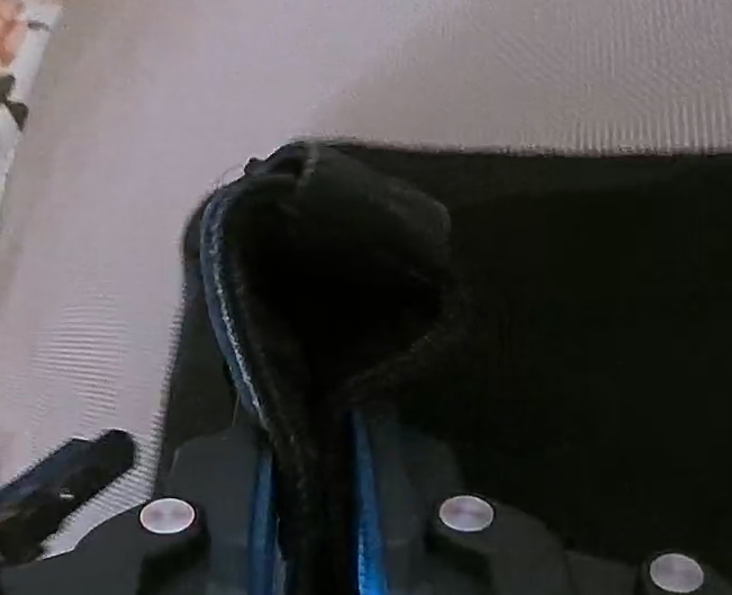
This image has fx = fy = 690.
(1) depth of point column 238, row 68
Solution: I'd estimate 37.7 centimeters.
(2) If you measured from the camera, would point column 344, row 24 or point column 486, row 449 be closer?
Solution: Point column 486, row 449 is closest.
(3) Quick one: point column 541, row 117 or point column 292, row 460, which is farther out from the camera?
Solution: point column 541, row 117
(4) Range to point column 255, row 370?
Solution: The depth is 10.1 centimeters.
(5) Given 10 centimeters, is point column 575, row 194 nearer the camera than that? (Y/N)
Solution: N
